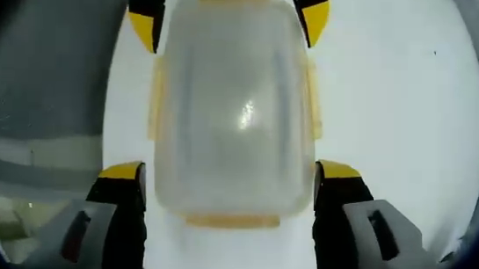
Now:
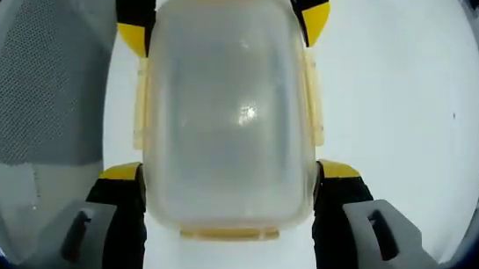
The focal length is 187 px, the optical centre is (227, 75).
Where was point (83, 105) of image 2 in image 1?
[106, 21]
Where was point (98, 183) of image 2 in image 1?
on the gripper
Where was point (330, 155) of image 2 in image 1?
hidden
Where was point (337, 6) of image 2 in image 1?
out of view
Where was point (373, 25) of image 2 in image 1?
out of view
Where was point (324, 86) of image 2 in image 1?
out of view
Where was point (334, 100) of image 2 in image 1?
hidden
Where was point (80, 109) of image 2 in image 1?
[103, 22]
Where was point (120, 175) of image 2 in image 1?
on the gripper
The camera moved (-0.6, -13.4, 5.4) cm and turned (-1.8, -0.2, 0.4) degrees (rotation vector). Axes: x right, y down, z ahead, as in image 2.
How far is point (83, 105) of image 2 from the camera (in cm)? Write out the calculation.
Same point in image 1: (106, 21)
Lens distortion: too large to triangulate
Estimated depth ≈ 18.9 cm
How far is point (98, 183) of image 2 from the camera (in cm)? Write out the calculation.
Same point in image 1: it moves with the camera, so can't triangulate
Estimated depth ≈ 6.5 cm
